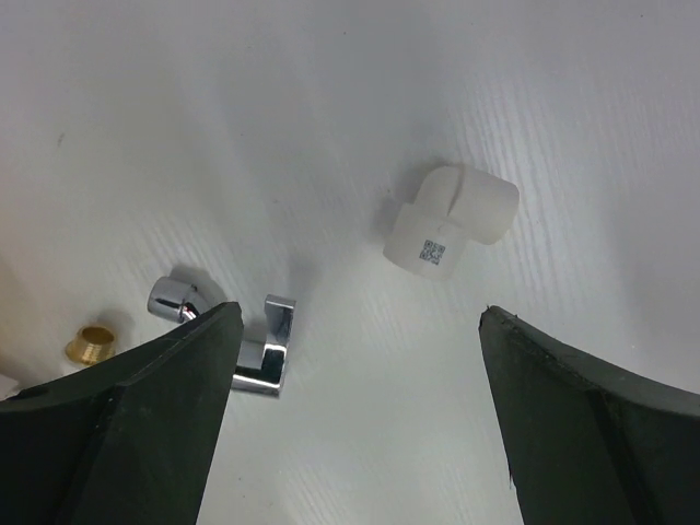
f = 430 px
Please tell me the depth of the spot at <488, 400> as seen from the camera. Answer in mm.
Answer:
Somewhere near 269mm.
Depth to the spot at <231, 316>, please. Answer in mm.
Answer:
Depth: 140mm.
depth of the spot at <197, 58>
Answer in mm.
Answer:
The spot at <197, 58> sits about 207mm away.
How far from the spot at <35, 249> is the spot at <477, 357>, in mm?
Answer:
~259mm
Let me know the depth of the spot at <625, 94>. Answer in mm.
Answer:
I'd estimate 218mm.
